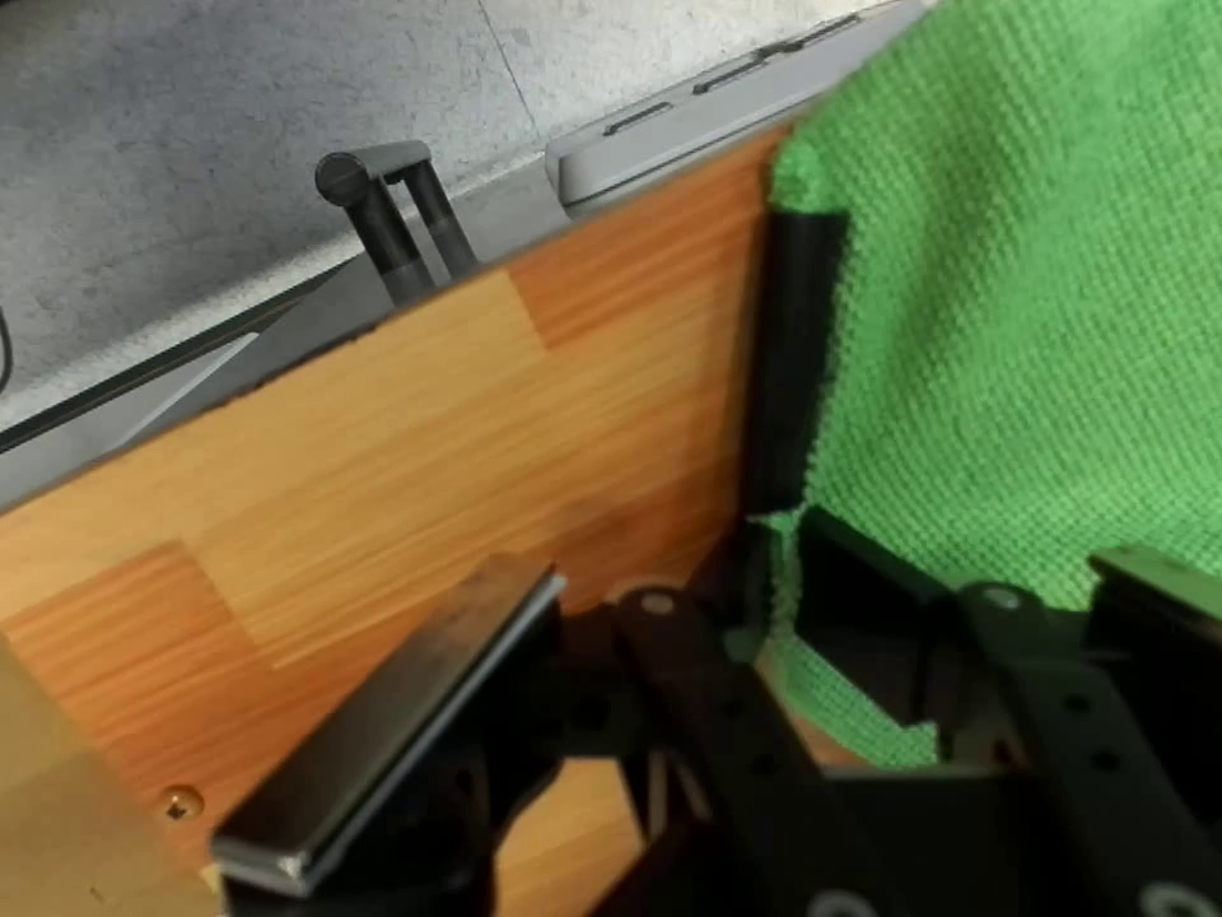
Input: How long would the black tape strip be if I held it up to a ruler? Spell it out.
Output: five centimetres
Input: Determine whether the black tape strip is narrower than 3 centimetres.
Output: yep
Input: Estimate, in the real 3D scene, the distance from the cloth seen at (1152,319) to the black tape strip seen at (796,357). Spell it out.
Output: six centimetres
